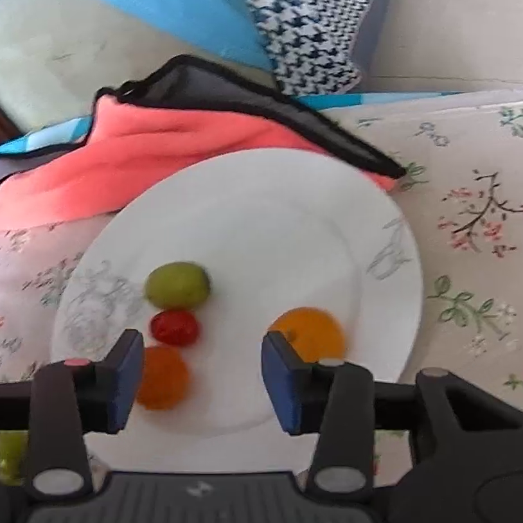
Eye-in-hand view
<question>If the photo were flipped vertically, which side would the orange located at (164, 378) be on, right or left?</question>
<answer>left</answer>
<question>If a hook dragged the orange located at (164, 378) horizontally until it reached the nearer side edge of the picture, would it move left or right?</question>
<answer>left</answer>
